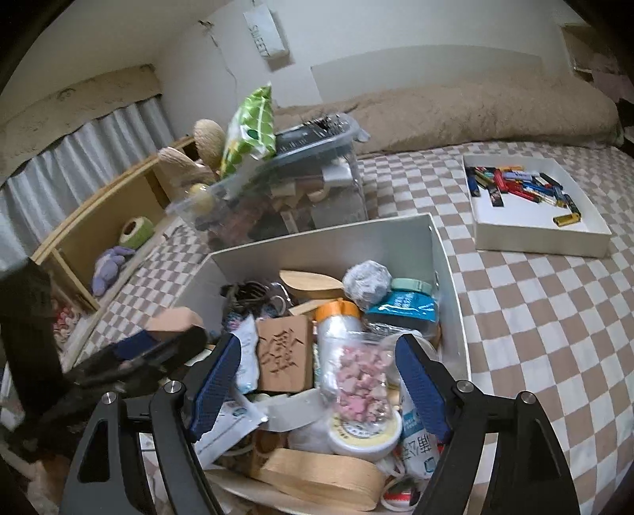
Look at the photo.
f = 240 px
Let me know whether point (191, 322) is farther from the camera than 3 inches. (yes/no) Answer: Yes.
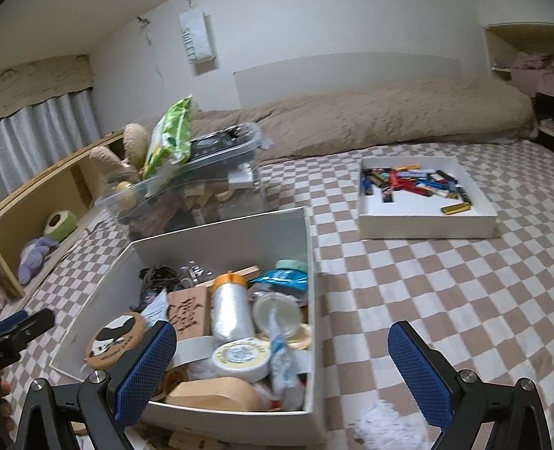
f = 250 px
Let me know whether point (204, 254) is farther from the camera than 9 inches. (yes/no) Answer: Yes.
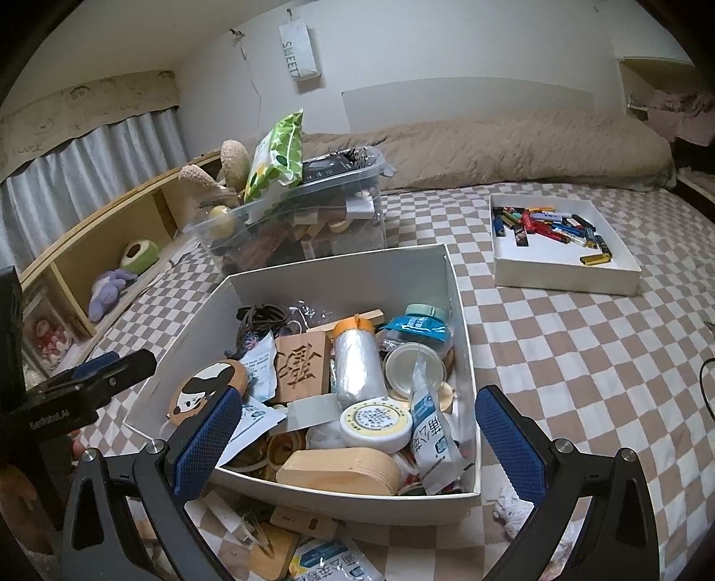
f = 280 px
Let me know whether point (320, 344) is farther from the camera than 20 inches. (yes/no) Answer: No.
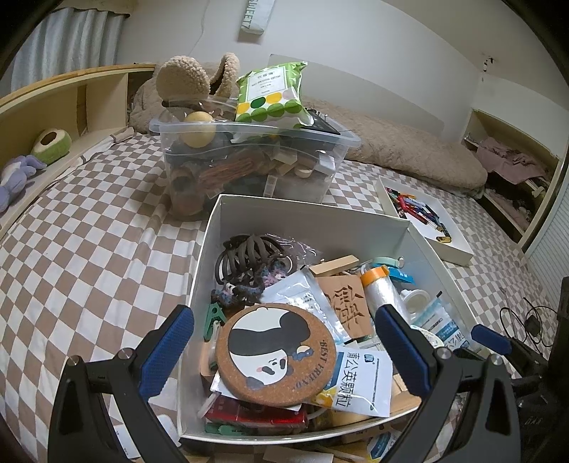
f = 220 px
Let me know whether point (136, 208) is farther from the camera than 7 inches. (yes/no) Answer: Yes.
